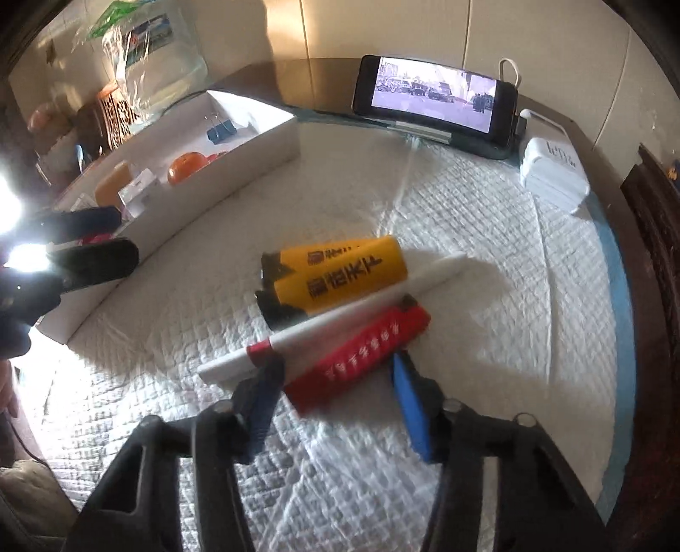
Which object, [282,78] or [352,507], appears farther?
[282,78]

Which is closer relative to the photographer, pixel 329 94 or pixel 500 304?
pixel 500 304

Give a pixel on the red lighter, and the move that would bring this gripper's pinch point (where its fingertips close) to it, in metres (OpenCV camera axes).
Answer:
[361, 361], offset (0.010, -0.003, -0.014)

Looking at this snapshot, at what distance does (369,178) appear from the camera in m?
0.191

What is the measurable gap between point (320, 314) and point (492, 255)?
117 mm

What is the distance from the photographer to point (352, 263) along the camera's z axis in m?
0.128

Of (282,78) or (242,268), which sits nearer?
(242,268)

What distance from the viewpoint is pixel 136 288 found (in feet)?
0.517

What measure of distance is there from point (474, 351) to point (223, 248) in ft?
0.553

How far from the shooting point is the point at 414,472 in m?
0.096

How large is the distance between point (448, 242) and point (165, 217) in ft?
0.658

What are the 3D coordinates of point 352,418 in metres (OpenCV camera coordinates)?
(0.007, 0.062, 0.112)

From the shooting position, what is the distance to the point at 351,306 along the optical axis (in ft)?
0.418

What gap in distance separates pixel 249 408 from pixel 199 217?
0.167 meters

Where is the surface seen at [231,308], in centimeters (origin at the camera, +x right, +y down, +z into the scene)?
(-6.2, 1.2, 14.5)

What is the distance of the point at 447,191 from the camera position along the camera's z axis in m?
0.181

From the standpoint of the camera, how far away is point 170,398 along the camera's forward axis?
11.8 cm

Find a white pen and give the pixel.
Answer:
(340, 327)

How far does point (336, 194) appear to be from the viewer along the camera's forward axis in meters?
0.184
